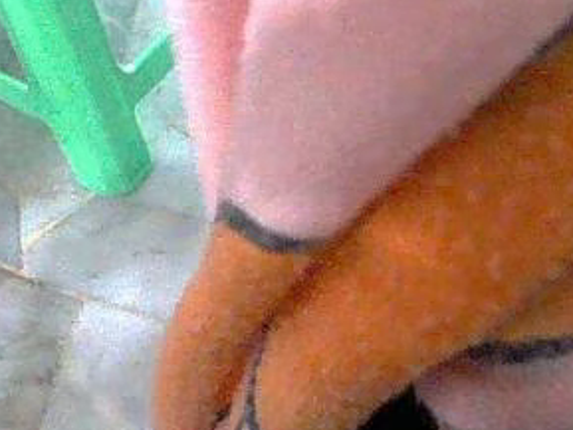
<question>Distance, the surface at column 207, row 365 to the surface at column 236, row 353 (cm)?</question>
<answer>0.4 centimeters.</answer>
<question>Tell me the distance from the viewpoint to the surface at column 70, row 34. I need it in cm.</question>
<answer>71.1 centimeters.</answer>
<question>Depth reading at the surface at column 181, row 353 (cm)?</question>
<answer>7.3 centimeters.</answer>
<question>Give me the direct distance from the surface at column 70, row 34 to the surface at column 181, row 353. I need it in cm.</question>
<answer>68.2 centimeters.</answer>
<question>nearer the camera? the surface at column 236, row 353 or the surface at column 64, row 167</question>
<answer>The surface at column 236, row 353.</answer>
